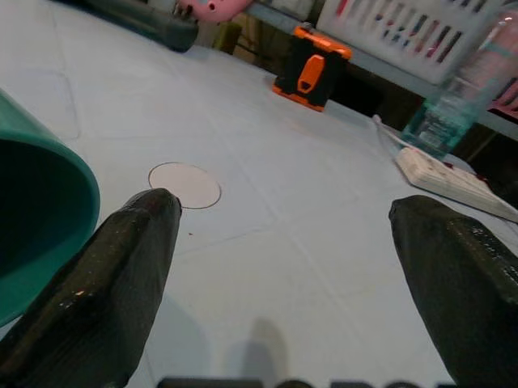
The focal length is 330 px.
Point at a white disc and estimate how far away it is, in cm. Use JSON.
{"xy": [189, 182], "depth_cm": 22.4}
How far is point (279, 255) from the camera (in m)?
0.199
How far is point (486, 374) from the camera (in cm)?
6.3
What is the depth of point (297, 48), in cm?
43.2
